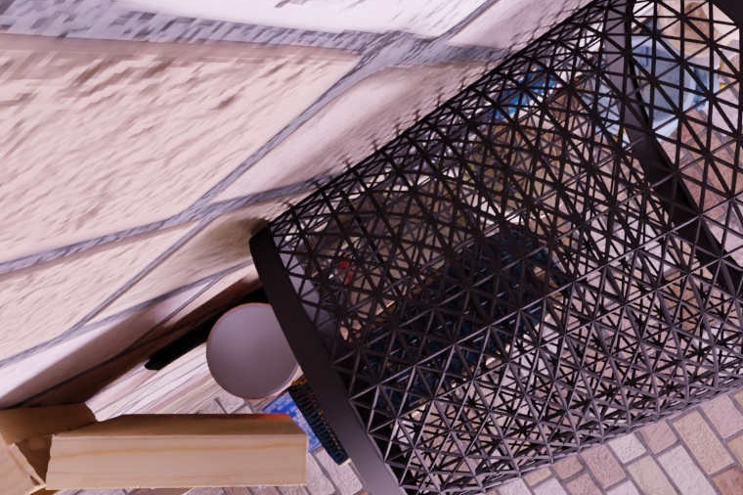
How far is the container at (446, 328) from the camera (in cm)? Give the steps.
Edge pixels: (294, 275), (571, 277)
Physical size across the view ≈ 20.7 cm
Apparent size = √((571 - 294)² + (277 - 275)²) = 277 px
Focal length ≈ 900 px
Depth = focal length · physical size / apparent size = 900 · 20.7 / 277 = 67.3 cm
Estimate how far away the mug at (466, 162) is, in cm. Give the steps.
Edge pixels: (371, 182), (581, 145)
Physical size across the view ≈ 15.0 cm
Apparent size = √((581 - 371)² + (182 - 145)²) = 213 px
Depth = focal length · physical size / apparent size = 900 · 15.0 / 213 = 63.4 cm
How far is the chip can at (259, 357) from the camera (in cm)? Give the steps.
Edge pixels: (230, 309), (272, 397)
Physical size across the view ≈ 7.4 cm
Apparent size = √((272 - 230)² + (397 - 309)²) = 98 px
Depth = focal length · physical size / apparent size = 900 · 7.4 / 98 = 68.0 cm
